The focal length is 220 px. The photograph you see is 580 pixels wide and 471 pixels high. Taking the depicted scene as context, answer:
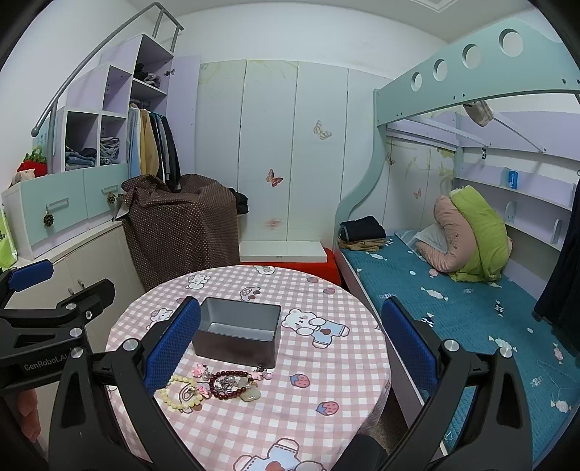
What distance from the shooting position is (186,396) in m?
0.240

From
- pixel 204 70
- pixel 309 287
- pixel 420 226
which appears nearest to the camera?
pixel 309 287

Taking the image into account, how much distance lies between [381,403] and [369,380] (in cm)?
4.7

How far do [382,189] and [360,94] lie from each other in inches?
30.73

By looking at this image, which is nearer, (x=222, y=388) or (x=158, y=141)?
(x=222, y=388)

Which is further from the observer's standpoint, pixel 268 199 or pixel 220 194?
pixel 268 199

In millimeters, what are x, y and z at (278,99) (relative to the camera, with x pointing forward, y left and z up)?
(1430, 81, 1002)

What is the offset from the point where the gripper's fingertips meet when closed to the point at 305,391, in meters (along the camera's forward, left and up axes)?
(0.144, -0.021, -0.194)

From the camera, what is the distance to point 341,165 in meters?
1.602

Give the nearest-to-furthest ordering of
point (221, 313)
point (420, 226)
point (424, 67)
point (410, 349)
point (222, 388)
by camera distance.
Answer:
point (410, 349)
point (222, 388)
point (221, 313)
point (424, 67)
point (420, 226)

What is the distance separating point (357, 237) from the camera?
58.92 inches

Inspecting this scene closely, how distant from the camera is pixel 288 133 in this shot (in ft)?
4.986

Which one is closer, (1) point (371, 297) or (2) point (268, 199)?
(1) point (371, 297)

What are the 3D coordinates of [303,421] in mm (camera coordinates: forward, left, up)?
(222, -18, -247)

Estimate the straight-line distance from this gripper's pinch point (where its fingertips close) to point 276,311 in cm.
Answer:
27.4

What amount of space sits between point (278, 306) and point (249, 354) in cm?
10.3

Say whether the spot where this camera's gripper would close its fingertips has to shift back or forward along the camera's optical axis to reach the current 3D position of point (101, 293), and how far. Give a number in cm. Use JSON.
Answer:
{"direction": "back", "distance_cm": 2.8}

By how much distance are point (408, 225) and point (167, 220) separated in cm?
179.3

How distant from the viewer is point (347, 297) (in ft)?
1.704

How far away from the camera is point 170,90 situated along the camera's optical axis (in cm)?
125.2

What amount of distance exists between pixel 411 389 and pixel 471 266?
92.5 cm

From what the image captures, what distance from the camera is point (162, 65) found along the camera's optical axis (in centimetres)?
116.1

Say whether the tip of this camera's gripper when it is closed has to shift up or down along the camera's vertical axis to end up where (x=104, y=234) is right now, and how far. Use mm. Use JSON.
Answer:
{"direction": "up", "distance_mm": 43}

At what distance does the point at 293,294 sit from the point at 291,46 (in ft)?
5.831

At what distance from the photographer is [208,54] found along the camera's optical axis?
4.106ft

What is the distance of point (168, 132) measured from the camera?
4.169ft

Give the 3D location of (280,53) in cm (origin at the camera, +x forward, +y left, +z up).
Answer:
(129.3, 7.0, 140.4)
